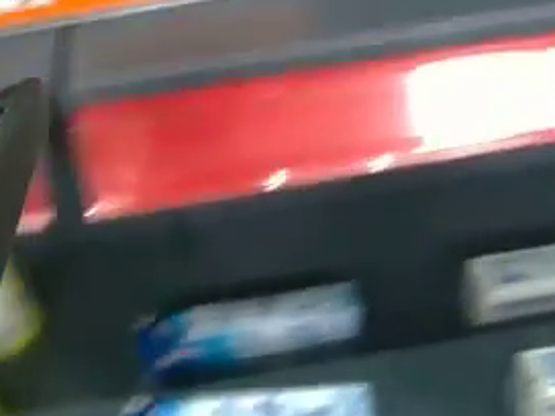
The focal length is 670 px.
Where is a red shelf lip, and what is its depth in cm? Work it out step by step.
Location: (296, 127)
Edge pixels: (486, 42), (504, 147)
Size in the image = sqrt((504 - 486)^2 + (147 - 42)^2) = 107 px
Physical size ≈ 4.1 cm
Distance from the camera = focal length * physical size / size in the image = 670 * 4.1 / 107 = 25.7 cm
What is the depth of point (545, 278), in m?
0.591
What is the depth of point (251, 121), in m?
0.245
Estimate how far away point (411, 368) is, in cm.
60.6
